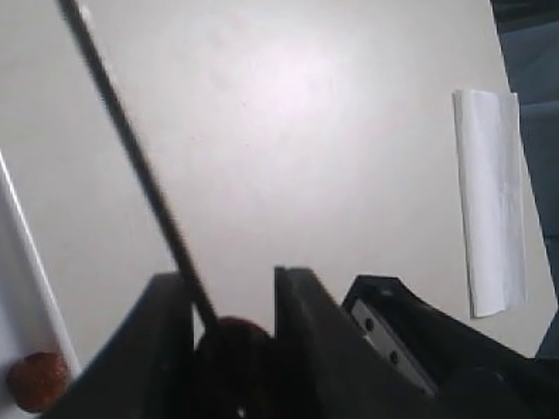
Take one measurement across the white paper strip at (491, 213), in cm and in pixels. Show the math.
Real span ≈ 24.0 cm
Endpoints: (486, 92), (496, 313)
Apparent span = √((496 − 486)² + (313 − 92)²) = 221 px
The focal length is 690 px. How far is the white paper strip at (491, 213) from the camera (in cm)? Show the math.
Depth = focal length × real span / apparent span = 690 × 24.0 / 221 = 74.9 cm
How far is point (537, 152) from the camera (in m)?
2.008
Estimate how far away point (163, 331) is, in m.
0.094
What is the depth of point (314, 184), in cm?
52.3
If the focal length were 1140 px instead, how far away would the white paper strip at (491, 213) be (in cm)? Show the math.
Depth = focal length × real span / apparent span = 1140 × 24.0 / 221 = 123.8 cm
